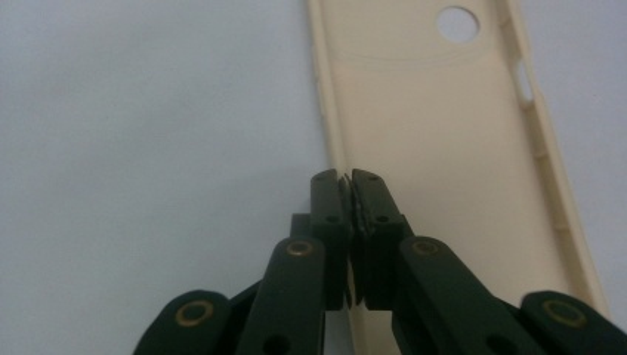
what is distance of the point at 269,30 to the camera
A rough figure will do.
About 5 inches
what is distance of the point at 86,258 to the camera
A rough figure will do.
About 4 inches
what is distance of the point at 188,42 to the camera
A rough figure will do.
About 5 inches
